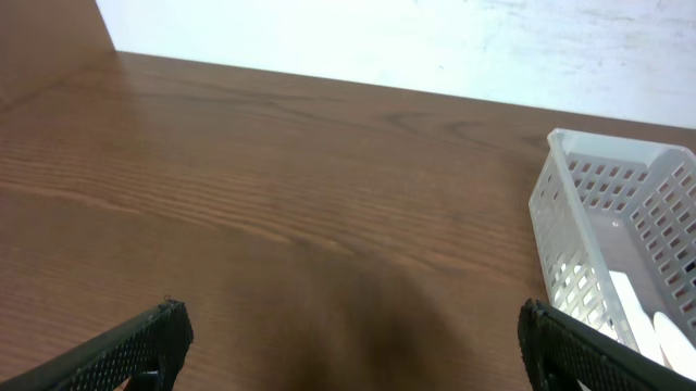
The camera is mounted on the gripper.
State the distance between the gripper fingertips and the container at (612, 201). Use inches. 15.9 inches, roughly.
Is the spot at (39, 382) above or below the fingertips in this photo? In the photo, the spot at (39, 382) is below the fingertips.
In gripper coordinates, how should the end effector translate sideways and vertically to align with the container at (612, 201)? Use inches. Shift 11.2 inches right and 3.9 inches down.
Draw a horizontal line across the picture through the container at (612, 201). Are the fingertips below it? Yes.
